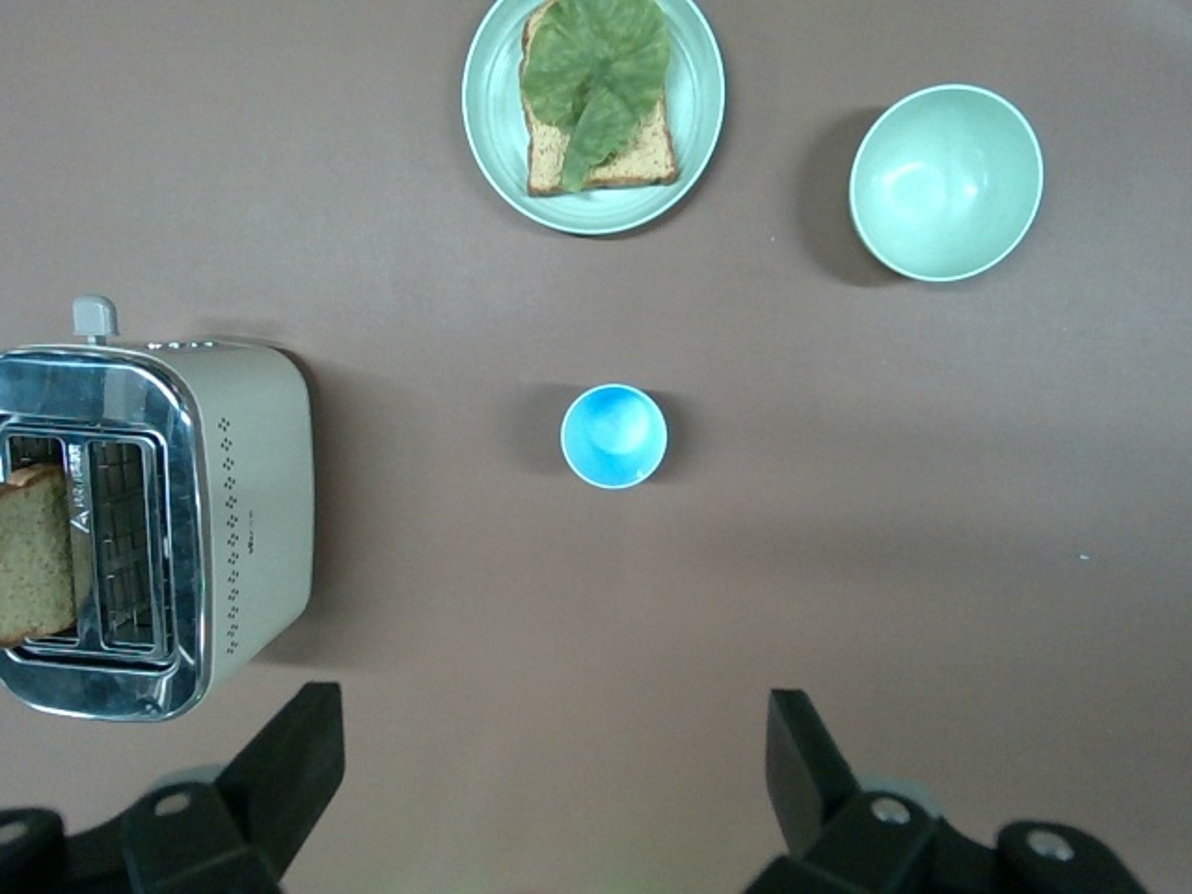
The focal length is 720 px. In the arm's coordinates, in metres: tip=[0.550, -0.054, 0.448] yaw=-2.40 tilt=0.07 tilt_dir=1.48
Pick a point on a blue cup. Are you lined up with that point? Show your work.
Blue cup: at (615, 427)
Going straight down, the gripper lands at: (617, 459)
Error right in the picture ~ -0.002 m
Error up in the picture ~ 0.025 m
Picture right, in the arm's axes = (cos(yaw), sin(yaw)) = (cos(-2.40), sin(-2.40)) = (-0.737, -0.675)
Picture up, in the arm's axes = (-sin(yaw), cos(yaw)) = (0.675, -0.737)
Move = error right * picture right + error up * picture up = -0.002 * (-0.737, -0.675) + 0.025 * (0.675, -0.737) = (0.018, -0.017) m
Goal = tip + move = (0.550, -0.054) + (0.018, -0.017) = (0.568, -0.071) m
Distance to move = sqrt(0.018**2 + (-0.017)**2) = 0.025 m
Lined up (within 0.02 m)? 0.025 >= 0.02, so no
